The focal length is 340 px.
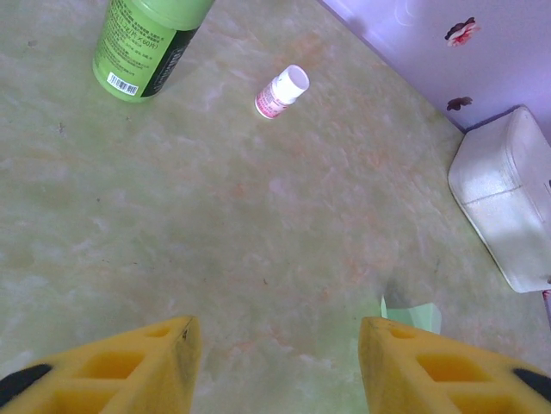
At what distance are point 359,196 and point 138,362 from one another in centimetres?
34.3

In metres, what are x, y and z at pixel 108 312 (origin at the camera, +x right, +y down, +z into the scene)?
(-0.101, 0.064, 0.202)

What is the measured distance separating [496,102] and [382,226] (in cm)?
39.4

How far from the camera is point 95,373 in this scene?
0.228 ft

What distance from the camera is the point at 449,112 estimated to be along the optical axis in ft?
2.074

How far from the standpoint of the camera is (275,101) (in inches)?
12.28

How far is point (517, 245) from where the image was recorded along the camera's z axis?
1.690ft

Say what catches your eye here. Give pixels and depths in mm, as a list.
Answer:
- paper plane (416, 315): 384 mm

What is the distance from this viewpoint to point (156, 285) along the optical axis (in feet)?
0.736

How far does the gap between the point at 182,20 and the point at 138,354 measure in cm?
18.0

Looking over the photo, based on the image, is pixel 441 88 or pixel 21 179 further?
pixel 441 88

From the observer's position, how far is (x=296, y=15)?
0.423m

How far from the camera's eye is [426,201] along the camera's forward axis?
478 mm

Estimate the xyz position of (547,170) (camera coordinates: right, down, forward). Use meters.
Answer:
(0.460, -0.061, 0.566)

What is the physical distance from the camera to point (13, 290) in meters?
0.179

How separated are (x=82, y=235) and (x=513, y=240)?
57.4 centimetres

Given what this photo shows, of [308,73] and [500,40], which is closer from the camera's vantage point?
[308,73]

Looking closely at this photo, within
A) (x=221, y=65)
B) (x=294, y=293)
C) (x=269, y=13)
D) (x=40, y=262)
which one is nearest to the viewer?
(x=40, y=262)
